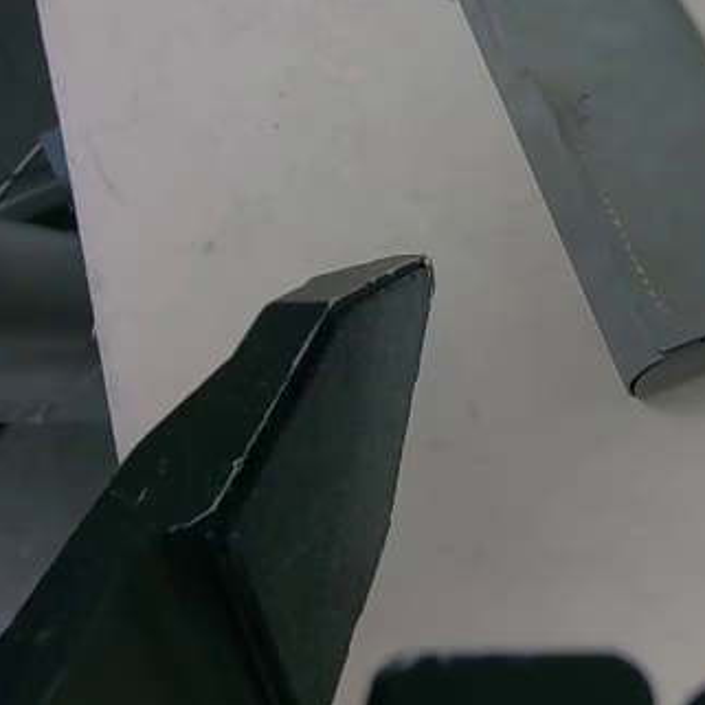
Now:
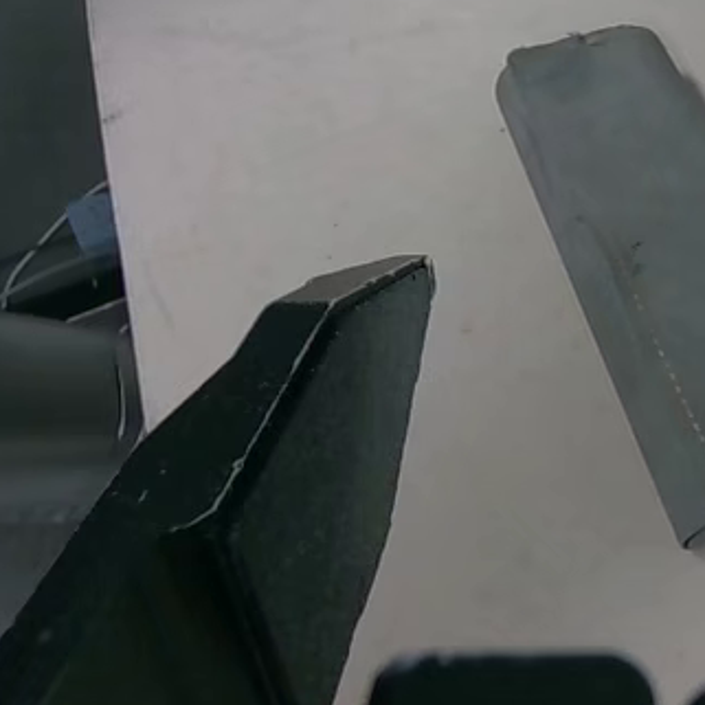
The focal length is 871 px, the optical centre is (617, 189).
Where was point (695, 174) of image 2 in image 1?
[644, 30]
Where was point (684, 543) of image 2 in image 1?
[629, 387]
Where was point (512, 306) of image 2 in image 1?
[461, 168]
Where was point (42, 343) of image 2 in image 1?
[5, 245]
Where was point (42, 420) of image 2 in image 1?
[8, 319]
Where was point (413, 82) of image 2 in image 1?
out of view
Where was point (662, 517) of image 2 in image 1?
[610, 368]
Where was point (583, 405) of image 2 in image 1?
[532, 262]
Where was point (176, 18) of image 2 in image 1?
out of view
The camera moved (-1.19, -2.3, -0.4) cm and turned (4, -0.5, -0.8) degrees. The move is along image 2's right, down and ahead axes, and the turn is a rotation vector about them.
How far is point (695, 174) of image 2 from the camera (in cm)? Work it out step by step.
Match in image 1: (644, 30)
Lens distortion: small
Corrected for the turn = (644, 30) rotated by (-4, 0.5, 0.8) degrees = (653, 93)
Shift in y = 93 - 174 = -81 px
Pixels from centre = 93 - 189 = -96 px
Depth = (focal length · move down - pixels from centre · move ahead) / shift = (871 · (-2.3) - (-96) · (-0.4)) / (-81) = (-2003.3 - 38.4) / (-81) = -2041.7 / (-81) = 25.2 cm
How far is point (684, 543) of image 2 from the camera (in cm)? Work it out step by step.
Match in image 1: (629, 387)
Lens distortion: small
Corrected for the turn = (629, 387) rotated by (-4, 0.5, 0.8) degrees = (634, 452)
Shift in y = 452 - 543 = -91 px
Pixels from centre = 452 - 189 = 263 px
Depth = (focal length · move down - pixels from centre · move ahead) / shift = (871 · (-2.3) - 263 · (-0.4)) / (-91) = (-2003.3 - (-105.2)) / (-91) = -1898.1 / (-91) = 20.9 cm
